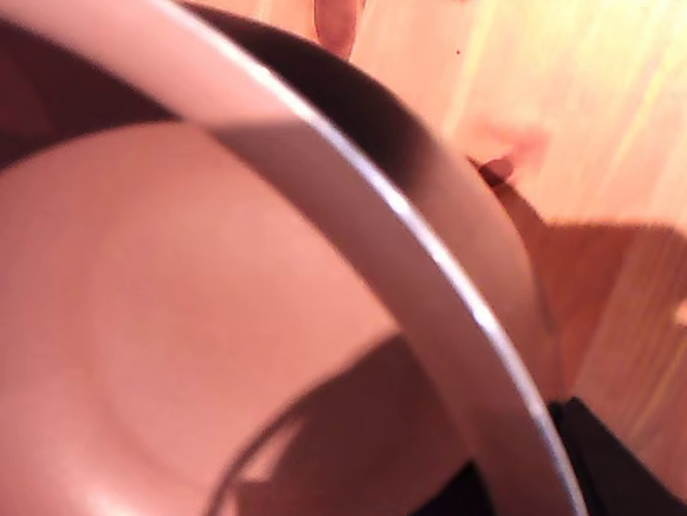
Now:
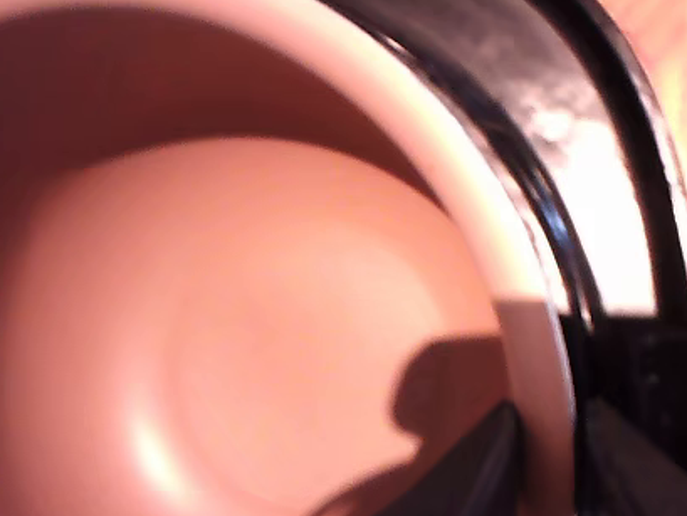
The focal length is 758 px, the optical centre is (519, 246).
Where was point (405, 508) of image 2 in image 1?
on the gripper
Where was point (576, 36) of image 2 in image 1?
out of view
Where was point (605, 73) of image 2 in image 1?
out of view
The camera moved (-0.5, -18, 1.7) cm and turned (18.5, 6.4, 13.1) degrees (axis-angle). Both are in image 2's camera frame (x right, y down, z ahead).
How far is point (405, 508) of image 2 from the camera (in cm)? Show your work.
Same point in image 1: it moves with the camera, so can't triangulate
Estimated depth ≈ 9.3 cm
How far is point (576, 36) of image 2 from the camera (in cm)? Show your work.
Same point in image 1: out of view, so can't triangulate
Estimated depth ≈ 14.5 cm
